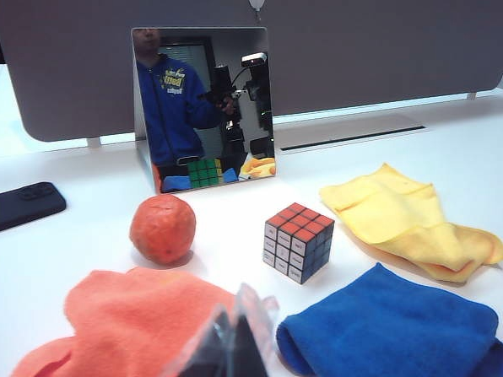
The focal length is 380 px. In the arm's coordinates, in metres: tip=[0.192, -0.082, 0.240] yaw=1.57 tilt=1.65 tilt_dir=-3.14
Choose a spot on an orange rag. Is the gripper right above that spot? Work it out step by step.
Orange rag: at (134, 318)
Where the gripper would land: below the picture
Error right in the picture ~ -0.098 m
Error up in the picture ~ 0.157 m
Picture right, in the arm's axes = (cos(yaw), sin(yaw)) = (cos(1.57), sin(1.57)) = (0.001, 1.000)
Picture up, in the arm's axes = (-sin(yaw), cos(yaw)) = (-1.000, 0.001)
Move = error right * picture right + error up * picture up = -0.098 * (0.001, 1.000) + 0.157 * (-1.000, 0.001) = (-0.157, -0.098) m
New position = tip + move = (0.192, -0.082) + (-0.157, -0.098) = (0.035, -0.180) m
Distance to move = sqrt((-0.157)**2 + (-0.098)**2) = 0.185 m
Lined up (within 0.02 m)? 0.185 >= 0.02, so no
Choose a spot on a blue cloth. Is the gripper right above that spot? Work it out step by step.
Blue cloth: at (385, 325)
Where the gripper would land: below the picture
Error right in the picture ~ 0.112 m
Error up in the picture ~ 0.187 m
Picture right, in the arm's axes = (cos(yaw), sin(yaw)) = (cos(1.57), sin(1.57)) = (0.001, 1.000)
Picture up, in the arm's axes = (-sin(yaw), cos(yaw)) = (-1.000, 0.001)
Move = error right * picture right + error up * picture up = 0.112 * (0.001, 1.000) + 0.187 * (-1.000, 0.001) = (-0.187, 0.112) m
New position = tip + move = (0.192, -0.082) + (-0.187, 0.112) = (0.005, 0.030) m
Distance to move = sqrt((-0.187)**2 + 0.112**2) = 0.218 m
Lined up (within 0.02 m)? 0.218 >= 0.02, so no
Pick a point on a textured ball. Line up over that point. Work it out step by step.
Textured ball: at (162, 229)
Where the gripper would land: below the picture
Error right in the picture ~ -0.104 m
Error up in the picture ~ 0.268 m
Picture right, in the arm's axes = (cos(yaw), sin(yaw)) = (cos(1.57), sin(1.57)) = (0.001, 1.000)
Picture up, in the arm's axes = (-sin(yaw), cos(yaw)) = (-1.000, 0.001)
Move = error right * picture right + error up * picture up = -0.104 * (0.001, 1.000) + 0.268 * (-1.000, 0.001) = (-0.268, -0.104) m
New position = tip + move = (0.192, -0.082) + (-0.268, -0.104) = (-0.076, -0.186) m
Distance to move = sqrt((-0.268)**2 + (-0.104)**2) = 0.287 m
Lined up to begin with (within 0.02 m)? 0.287 >= 0.02, so no
